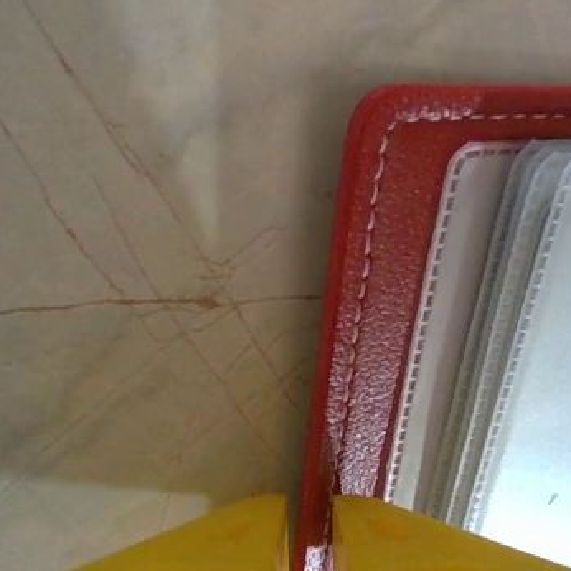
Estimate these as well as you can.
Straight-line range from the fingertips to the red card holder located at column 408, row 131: 0.057 meters.
